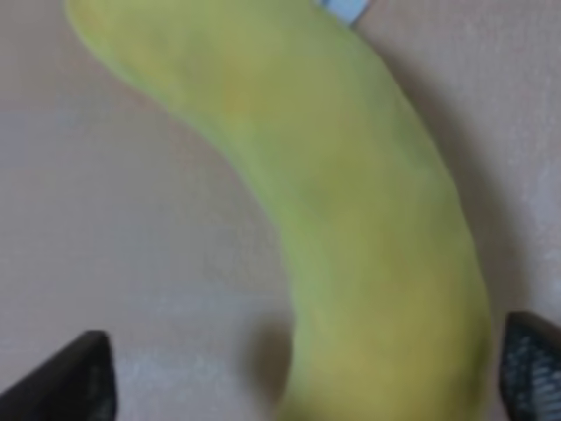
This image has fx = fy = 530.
* **the spot at 206,268 camera depth:** 16.5 cm
* **straight-line distance the spot at 532,39 to the spot at 76,188:** 14.8 cm
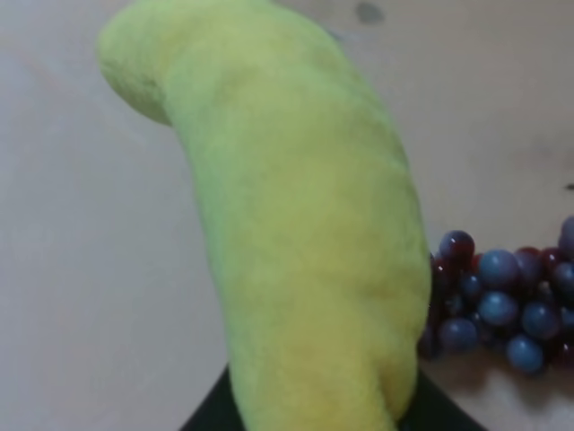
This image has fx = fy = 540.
* **the spot at 10,359 camera depth:** 33.8 cm
* **straight-line distance the spot at 10,359 to the spot at 450,257:** 26.9 cm
